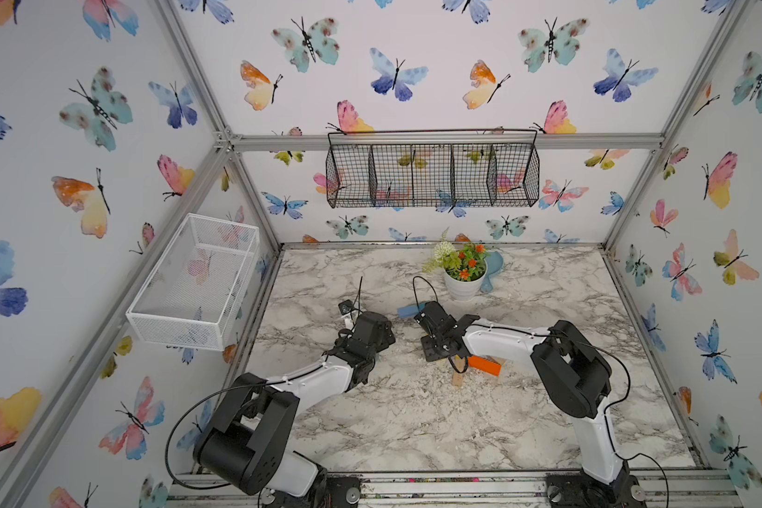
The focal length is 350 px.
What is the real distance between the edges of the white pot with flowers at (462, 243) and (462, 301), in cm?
19.5
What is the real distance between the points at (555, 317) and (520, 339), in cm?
52.5
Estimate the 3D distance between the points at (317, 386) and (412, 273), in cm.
66.2
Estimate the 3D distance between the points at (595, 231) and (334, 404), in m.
1.023
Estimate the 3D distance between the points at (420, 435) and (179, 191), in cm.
80.6
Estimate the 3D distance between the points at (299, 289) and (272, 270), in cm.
19.1
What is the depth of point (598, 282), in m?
1.140
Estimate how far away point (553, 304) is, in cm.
108.4
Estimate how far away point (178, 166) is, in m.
0.811
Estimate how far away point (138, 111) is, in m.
0.690
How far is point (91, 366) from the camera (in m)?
0.527
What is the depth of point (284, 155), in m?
1.008
